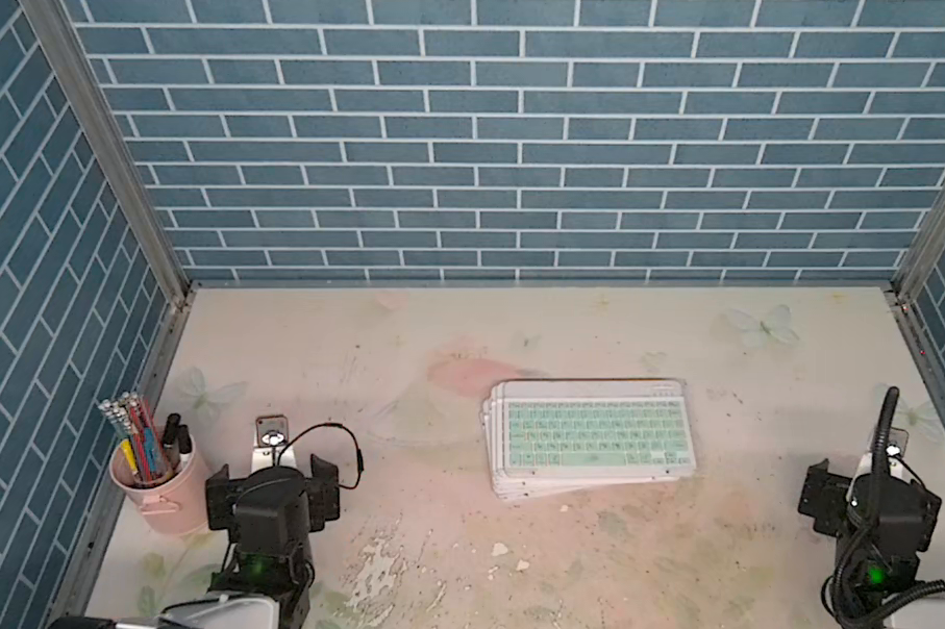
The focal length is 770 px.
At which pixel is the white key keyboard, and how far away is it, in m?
(507, 488), 0.986 m
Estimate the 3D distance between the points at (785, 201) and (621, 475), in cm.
49.4
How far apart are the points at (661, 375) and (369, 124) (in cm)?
54.6
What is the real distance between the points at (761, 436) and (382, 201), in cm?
64.5
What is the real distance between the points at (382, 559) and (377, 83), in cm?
60.8
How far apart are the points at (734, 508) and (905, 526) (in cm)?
30.5
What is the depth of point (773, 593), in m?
0.919
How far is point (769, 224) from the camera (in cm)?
119.0
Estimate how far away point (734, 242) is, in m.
1.216
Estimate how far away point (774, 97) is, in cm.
102.2
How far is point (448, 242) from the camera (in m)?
1.213
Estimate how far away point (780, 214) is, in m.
1.175
